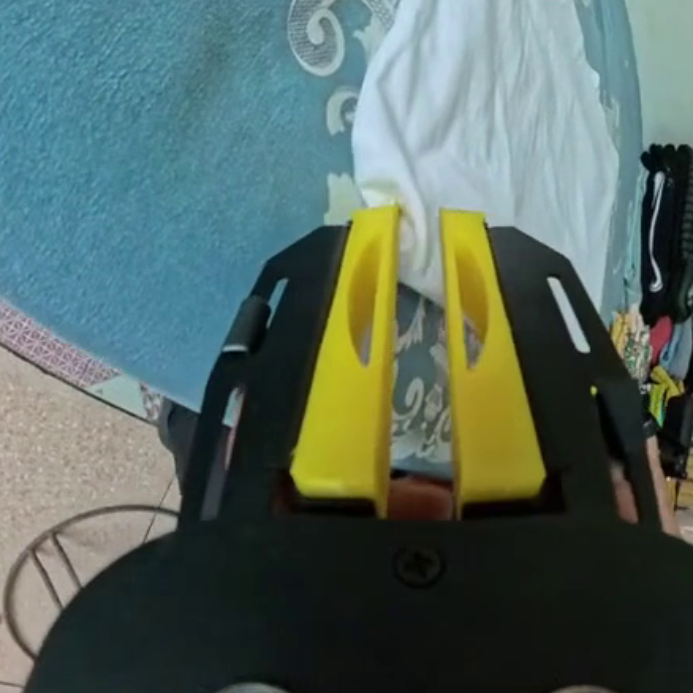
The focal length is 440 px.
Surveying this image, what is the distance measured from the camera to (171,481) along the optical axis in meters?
1.067

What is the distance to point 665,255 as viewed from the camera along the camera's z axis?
1.168 metres

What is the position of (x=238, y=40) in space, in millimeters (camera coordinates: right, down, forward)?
(-55, -134, 167)

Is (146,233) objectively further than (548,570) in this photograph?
Yes

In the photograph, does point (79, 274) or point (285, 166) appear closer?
point (79, 274)

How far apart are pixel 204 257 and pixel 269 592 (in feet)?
0.535

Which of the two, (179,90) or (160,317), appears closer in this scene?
(179,90)

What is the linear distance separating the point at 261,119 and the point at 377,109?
3.20 inches

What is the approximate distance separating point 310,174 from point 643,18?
1.438m

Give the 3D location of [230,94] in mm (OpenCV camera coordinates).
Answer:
(-56, -108, 174)

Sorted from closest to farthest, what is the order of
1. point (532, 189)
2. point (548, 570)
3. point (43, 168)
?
1. point (548, 570)
2. point (43, 168)
3. point (532, 189)

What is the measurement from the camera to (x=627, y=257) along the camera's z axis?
1.175 metres

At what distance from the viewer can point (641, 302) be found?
1.274 meters

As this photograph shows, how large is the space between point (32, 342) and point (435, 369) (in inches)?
31.14

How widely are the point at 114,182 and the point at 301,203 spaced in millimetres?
97

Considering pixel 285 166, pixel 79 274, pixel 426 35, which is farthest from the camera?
pixel 426 35

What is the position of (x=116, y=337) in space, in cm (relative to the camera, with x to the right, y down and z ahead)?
(-10.5, 0.1, 19.3)

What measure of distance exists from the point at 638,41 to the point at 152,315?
1.579 m

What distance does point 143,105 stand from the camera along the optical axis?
0.482 ft

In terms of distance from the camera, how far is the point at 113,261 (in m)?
0.168

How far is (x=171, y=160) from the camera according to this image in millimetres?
165

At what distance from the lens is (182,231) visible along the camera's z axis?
181 millimetres

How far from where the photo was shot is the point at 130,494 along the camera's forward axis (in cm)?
99.1
